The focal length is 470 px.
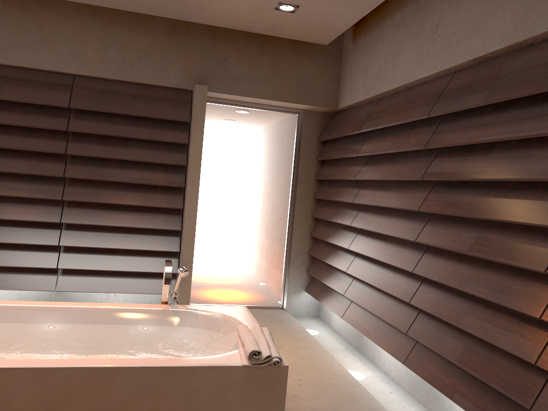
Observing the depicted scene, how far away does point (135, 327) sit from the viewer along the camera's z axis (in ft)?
8.06

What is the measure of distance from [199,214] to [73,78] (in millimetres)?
1611

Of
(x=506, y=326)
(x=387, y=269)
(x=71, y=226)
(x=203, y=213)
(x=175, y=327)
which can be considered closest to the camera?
(x=506, y=326)

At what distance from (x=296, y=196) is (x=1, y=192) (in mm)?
2572

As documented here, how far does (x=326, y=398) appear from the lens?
9.10ft

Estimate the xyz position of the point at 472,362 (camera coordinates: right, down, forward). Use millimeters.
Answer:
(975, 770, 2328)

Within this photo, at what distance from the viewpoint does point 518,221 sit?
6.81 feet

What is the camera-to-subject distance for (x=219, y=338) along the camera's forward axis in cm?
241

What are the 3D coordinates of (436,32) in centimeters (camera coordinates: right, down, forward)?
(102, -108, 296)

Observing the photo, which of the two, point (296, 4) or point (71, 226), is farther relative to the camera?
point (71, 226)

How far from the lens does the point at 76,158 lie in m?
3.98

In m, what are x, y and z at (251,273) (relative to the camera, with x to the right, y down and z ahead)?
(-0.22, 0.67, 4.68)

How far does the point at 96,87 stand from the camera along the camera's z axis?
4.01m

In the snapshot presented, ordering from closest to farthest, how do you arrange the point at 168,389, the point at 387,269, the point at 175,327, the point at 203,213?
the point at 168,389
the point at 175,327
the point at 387,269
the point at 203,213

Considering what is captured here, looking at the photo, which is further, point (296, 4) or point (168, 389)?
point (296, 4)

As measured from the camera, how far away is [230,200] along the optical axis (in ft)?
15.1

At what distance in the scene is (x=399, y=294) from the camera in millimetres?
3017

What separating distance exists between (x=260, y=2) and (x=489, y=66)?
1.64m

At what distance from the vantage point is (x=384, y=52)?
364cm

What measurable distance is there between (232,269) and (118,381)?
9.53 feet

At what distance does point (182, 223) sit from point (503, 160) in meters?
2.77

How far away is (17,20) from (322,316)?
3747 millimetres

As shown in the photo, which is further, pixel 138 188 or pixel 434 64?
pixel 138 188
